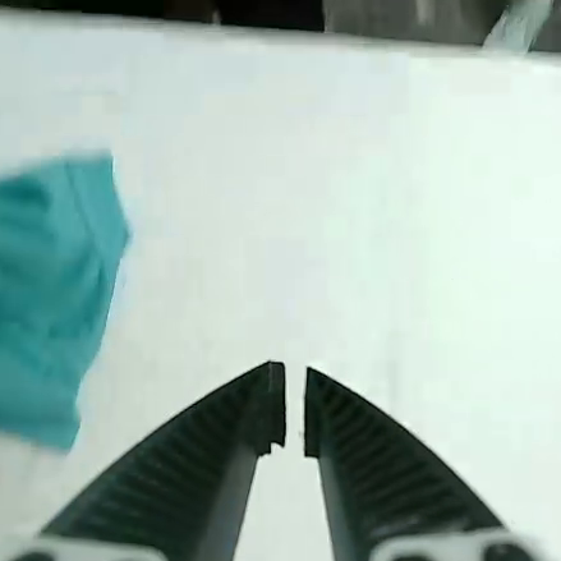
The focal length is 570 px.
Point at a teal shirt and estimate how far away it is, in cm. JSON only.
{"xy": [9, 261], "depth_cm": 34.3}
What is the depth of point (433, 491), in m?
0.092
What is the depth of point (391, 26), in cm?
120.7
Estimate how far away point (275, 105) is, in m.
0.402
